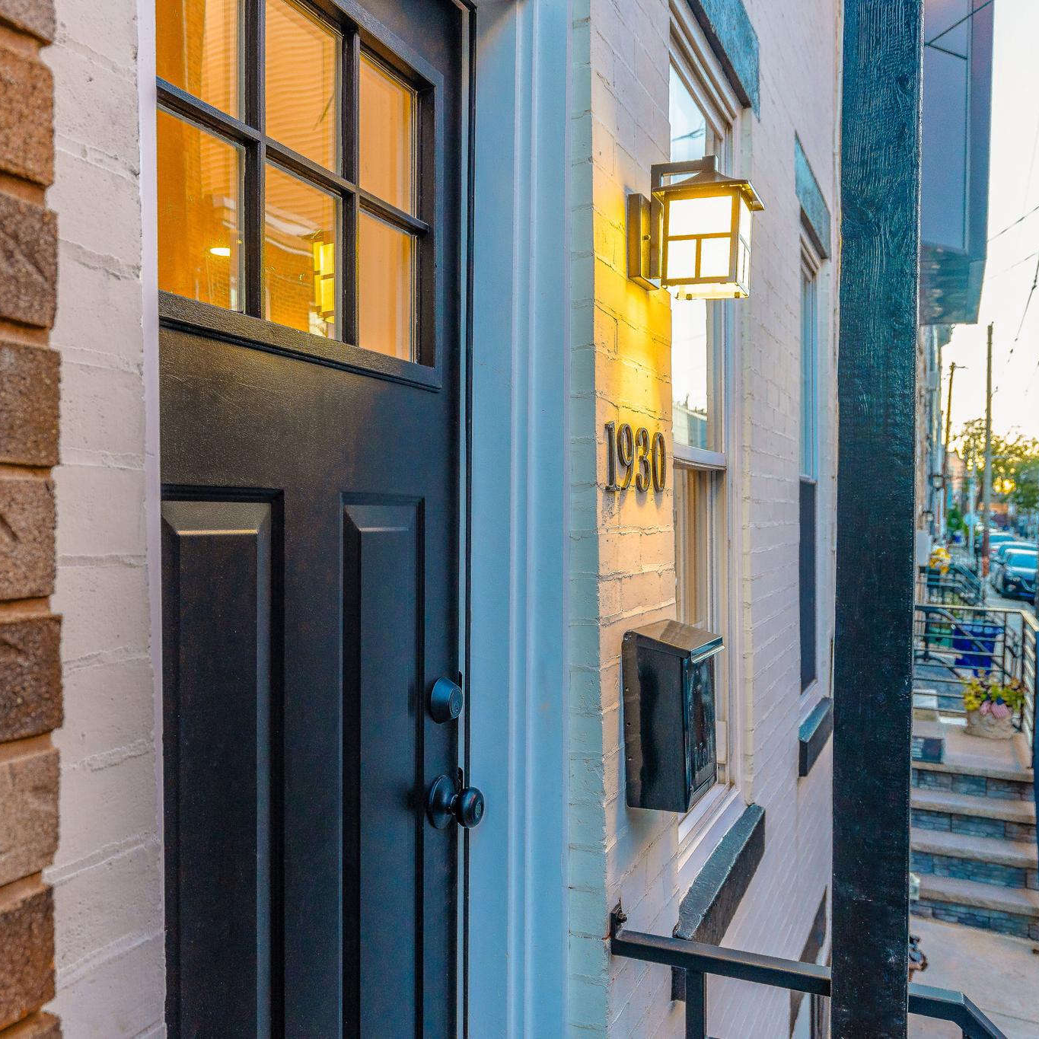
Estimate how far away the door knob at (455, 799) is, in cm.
141.6
